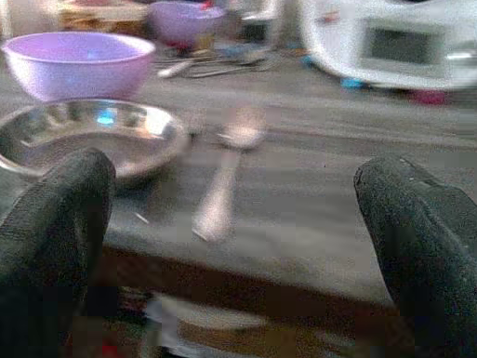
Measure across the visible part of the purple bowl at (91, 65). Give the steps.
Physical size ~ 12.8 cm
Endpoints: (10, 67), (151, 64)
Size in pixels = sqrt((151 - 10)**2 + (67 - 64)**2) = 141 px
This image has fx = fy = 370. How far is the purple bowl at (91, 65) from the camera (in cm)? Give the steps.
Depth = focal length * physical size / size in pixels = 370 * 12.8 / 141 = 33.6 cm
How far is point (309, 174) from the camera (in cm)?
29.5
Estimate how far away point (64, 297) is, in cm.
7.0
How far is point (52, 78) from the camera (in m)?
0.32
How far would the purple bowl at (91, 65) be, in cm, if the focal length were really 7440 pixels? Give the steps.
Depth = focal length * physical size / size in pixels = 7440 * 12.8 / 141 = 675.4 cm
